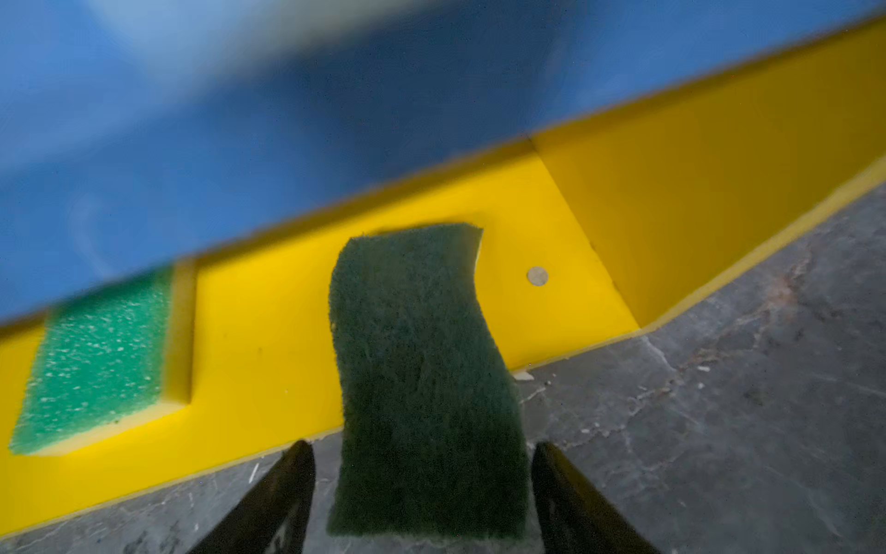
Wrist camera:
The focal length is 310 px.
**in gripper-cam coordinates, is the dark-green sponge @ <435, 466> an up move or a down move?**
down

**Is the gripper going to be short of the bright green sponge @ <109, 379> even after moving 10 centimetres in the direction it points? True or false?**
false

**teleop check: sideways distance from claw to the bright green sponge @ <109, 379>, in cm? A rough figure will do. Positive means left.**
+14

**distance from camera to the dark-green sponge @ <435, 466>, in cm? A rough figure will do.**
11

